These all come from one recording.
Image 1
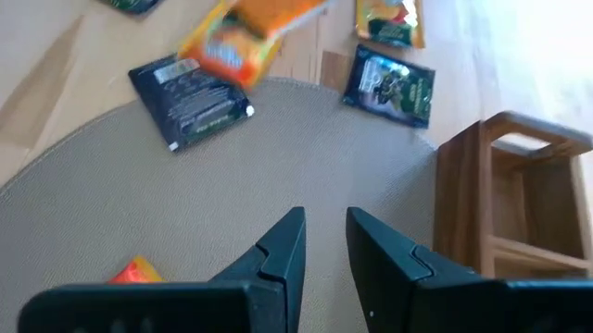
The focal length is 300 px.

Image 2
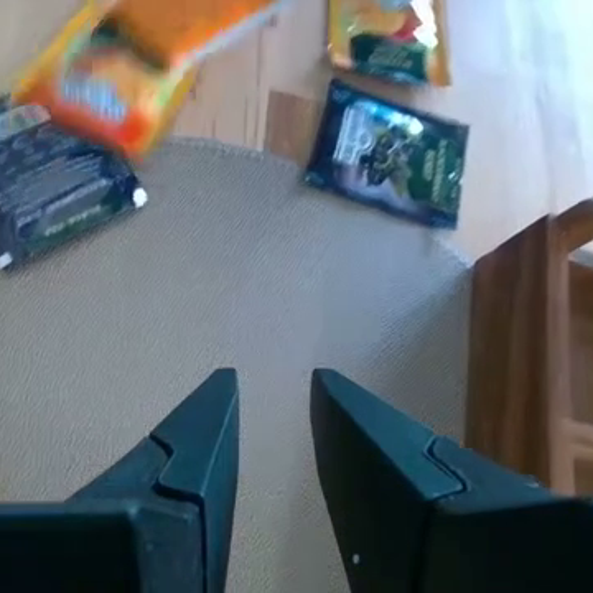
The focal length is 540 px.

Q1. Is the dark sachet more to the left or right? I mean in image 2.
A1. right

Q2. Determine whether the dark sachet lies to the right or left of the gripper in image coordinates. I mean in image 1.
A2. right

